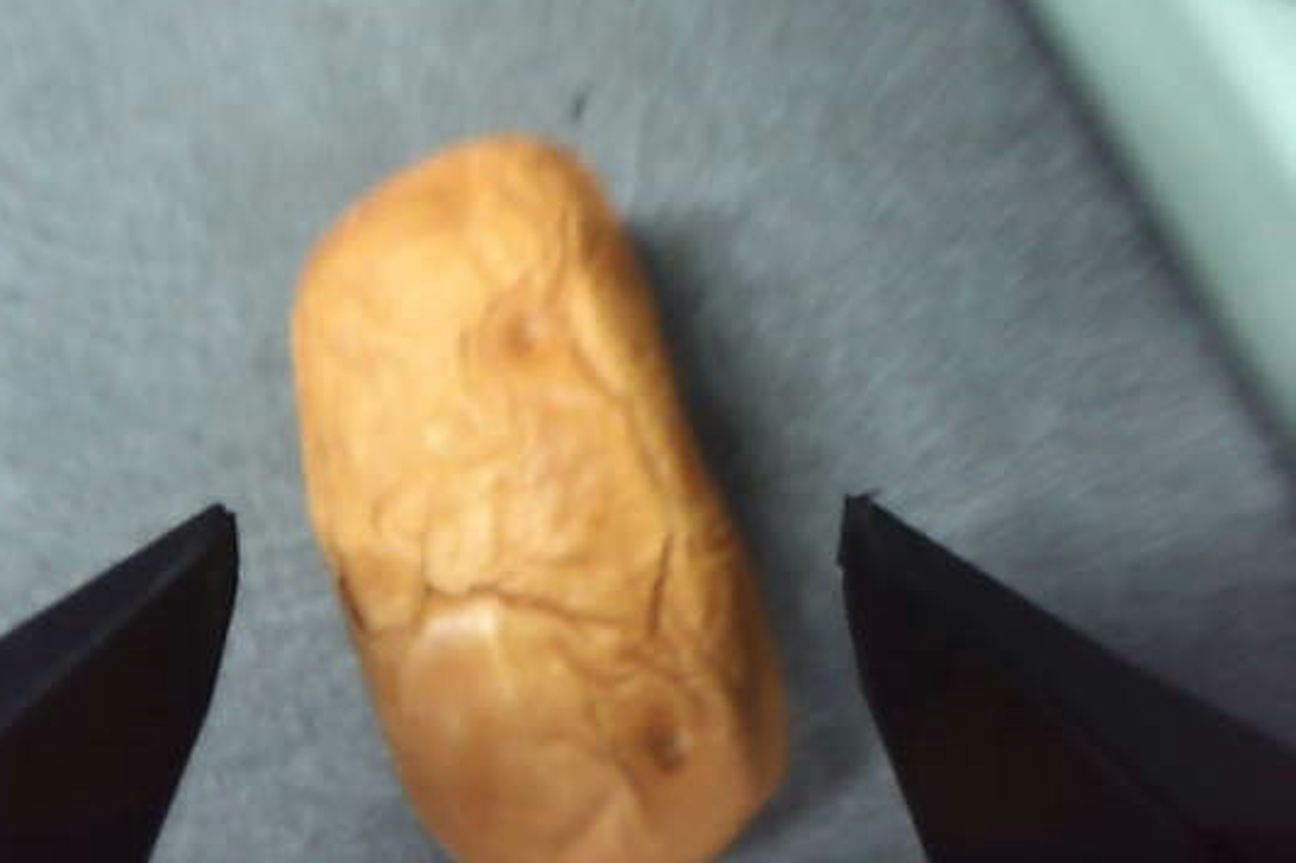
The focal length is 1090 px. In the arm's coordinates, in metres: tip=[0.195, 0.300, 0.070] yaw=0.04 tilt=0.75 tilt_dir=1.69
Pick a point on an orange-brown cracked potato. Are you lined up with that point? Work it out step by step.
Orange-brown cracked potato: pixel (543, 570)
Spot straight below the gripper: (546, 539)
Gap right in the image ≈ 0.000 m
Gap up in the image ≈ -0.003 m
Image right, in the arm's axes = (cos(yaw), sin(yaw)) = (cos(0.04), sin(0.04)) = (0.999, 0.040)
Image up, in the arm's axes = (-sin(yaw), cos(yaw)) = (-0.040, 0.999)
Move = gap right × image right + gap up × image up = 0.000 × (0.999, 0.040) + (-0.003) × (-0.040, 0.999) = (0.000, -0.003) m
New position = tip + move = (0.195, 0.300) + (0.000, -0.003) = (0.195, 0.297) m
Length of the move = √(0.000² + (-0.003)²) = 0.003 m
Lined up (within 0.02 m)? 0.003 < 0.02, so yes
